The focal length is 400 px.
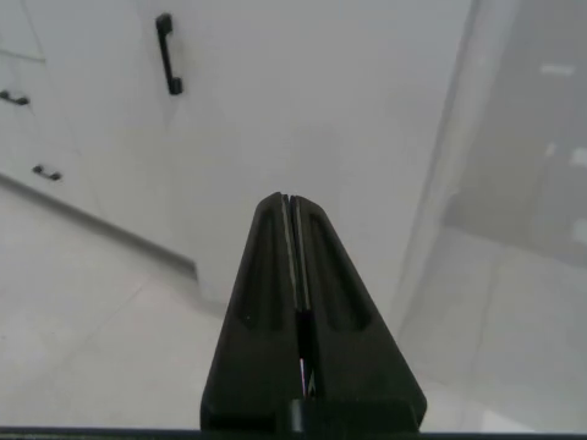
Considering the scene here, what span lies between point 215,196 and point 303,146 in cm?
25.4

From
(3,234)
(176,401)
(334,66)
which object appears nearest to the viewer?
(334,66)

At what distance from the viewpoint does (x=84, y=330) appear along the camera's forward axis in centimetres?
96.7

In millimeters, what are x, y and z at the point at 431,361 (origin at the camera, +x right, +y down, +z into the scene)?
(307, 319, 925)

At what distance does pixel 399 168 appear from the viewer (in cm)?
57.8

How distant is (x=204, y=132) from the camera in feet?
2.345

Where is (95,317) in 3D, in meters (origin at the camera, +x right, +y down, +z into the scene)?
(-0.520, 0.256, 0.999)

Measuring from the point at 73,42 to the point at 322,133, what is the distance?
538 mm

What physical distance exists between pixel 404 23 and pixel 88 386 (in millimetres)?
918

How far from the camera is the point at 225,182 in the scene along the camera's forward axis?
0.765m

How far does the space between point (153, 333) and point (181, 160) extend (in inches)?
17.99

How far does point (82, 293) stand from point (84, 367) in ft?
0.819

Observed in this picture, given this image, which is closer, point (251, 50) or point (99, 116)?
point (251, 50)

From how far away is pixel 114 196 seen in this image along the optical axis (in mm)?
993

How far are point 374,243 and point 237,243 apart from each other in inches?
12.16

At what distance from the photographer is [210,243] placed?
904 millimetres

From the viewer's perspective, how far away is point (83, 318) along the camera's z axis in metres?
0.994

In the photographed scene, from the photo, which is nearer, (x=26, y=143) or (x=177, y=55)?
(x=177, y=55)

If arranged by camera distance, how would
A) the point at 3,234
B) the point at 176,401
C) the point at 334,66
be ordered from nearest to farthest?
the point at 334,66
the point at 176,401
the point at 3,234

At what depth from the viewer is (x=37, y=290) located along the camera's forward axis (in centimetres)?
106.9

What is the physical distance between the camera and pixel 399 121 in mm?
541

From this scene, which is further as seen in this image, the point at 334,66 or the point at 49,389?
the point at 49,389

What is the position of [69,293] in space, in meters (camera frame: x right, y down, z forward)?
(-0.633, 0.209, 1.062)
